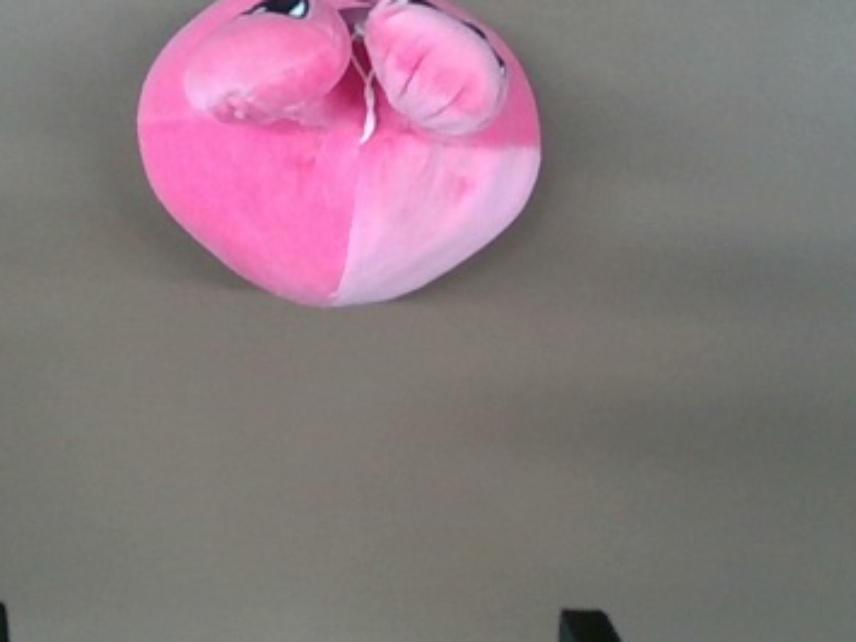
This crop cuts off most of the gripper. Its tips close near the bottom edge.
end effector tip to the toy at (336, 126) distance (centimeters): 22.5
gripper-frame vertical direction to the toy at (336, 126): up
